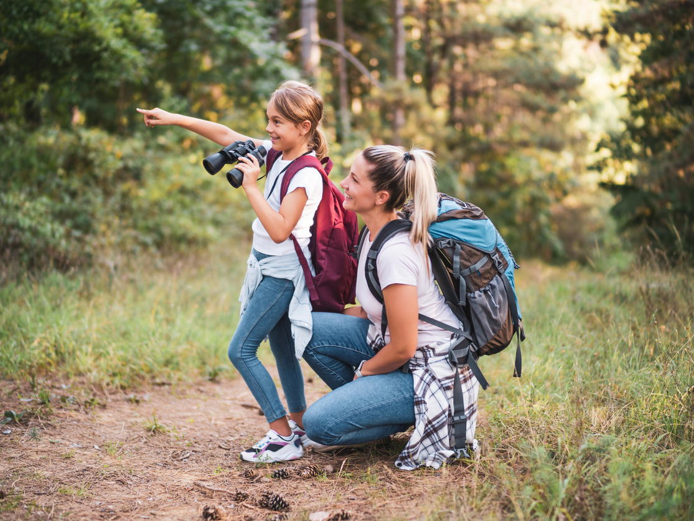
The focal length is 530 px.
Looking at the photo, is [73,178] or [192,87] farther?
[192,87]

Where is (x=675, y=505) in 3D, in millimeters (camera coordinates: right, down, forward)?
(1201, 893, 1933)

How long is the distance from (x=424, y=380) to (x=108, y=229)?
653cm

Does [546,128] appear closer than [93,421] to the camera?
No

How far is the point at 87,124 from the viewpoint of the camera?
1045 cm

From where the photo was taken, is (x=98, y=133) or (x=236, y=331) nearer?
(x=236, y=331)

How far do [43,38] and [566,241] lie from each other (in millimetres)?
16891

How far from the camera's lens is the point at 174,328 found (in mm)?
4820

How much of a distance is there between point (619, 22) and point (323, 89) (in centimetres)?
687

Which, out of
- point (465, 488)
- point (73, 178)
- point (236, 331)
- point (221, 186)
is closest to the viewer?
point (465, 488)

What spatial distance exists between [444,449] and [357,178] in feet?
4.55

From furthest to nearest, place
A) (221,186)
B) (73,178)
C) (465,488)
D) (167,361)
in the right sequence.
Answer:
(221,186) > (73,178) > (167,361) > (465,488)

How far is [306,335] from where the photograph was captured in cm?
279

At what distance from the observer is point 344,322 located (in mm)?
2879

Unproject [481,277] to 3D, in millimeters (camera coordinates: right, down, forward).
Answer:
(635, 78, 2496)

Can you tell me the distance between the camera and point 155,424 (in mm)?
3377

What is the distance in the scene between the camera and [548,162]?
18.1 m

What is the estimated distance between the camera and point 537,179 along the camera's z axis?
17.3 m

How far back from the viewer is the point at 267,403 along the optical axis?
2923 millimetres

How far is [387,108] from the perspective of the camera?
1343 centimetres

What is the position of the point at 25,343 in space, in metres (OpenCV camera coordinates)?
(-2.54, 0.66, 4.16)

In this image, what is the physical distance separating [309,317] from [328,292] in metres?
0.17

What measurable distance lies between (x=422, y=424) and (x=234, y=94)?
10041 millimetres
